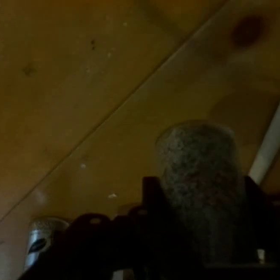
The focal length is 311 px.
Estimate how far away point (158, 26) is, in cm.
14.5
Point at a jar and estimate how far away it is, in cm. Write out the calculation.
Position in the image: (197, 165)
Edge pixels: (168, 201), (244, 186)
Size in pixels = sqrt((244 - 168)^2 + (201 - 186)^2) = 77 px
True size ≈ 3.6 cm
Depth = focal length * true size / size in pixels = 311 * 3.6 / 77 = 14.5 cm
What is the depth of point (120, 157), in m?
0.244
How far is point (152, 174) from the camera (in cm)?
26.9
